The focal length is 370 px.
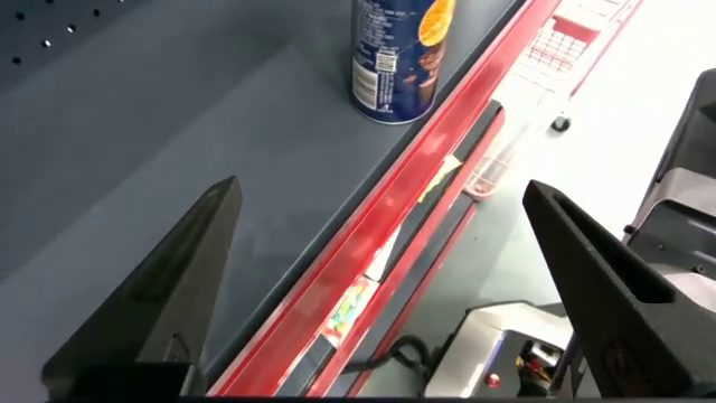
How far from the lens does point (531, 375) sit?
891 millimetres

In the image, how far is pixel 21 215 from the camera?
23.6 centimetres

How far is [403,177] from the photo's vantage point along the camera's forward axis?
0.257m

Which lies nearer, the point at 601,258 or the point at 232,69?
the point at 601,258

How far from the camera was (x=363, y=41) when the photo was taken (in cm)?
22.4

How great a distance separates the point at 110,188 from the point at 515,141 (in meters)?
1.324

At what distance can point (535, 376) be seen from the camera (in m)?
0.893

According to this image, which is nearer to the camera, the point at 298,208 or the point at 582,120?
the point at 298,208

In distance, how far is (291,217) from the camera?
230 mm

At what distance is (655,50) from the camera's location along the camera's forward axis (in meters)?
1.736

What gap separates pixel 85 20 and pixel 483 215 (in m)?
1.169

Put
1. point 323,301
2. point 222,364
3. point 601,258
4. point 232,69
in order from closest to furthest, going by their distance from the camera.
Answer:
1. point 601,258
2. point 222,364
3. point 323,301
4. point 232,69

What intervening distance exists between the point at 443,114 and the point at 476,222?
102.4cm

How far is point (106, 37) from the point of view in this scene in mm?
314

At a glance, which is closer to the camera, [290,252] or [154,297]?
[154,297]

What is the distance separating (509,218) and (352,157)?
1138 millimetres

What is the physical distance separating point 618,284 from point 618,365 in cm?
1.8

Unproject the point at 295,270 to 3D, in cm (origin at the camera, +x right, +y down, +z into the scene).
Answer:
(-3.6, 3.5, 21.4)

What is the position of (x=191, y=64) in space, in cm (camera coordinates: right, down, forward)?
(-13.6, -12.0, 29.8)

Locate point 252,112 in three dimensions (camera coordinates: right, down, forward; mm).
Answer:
(-79, -73, 273)

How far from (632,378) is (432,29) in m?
0.196

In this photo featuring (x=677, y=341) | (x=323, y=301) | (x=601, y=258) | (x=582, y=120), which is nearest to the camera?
(x=677, y=341)

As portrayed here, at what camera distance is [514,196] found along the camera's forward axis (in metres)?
1.299
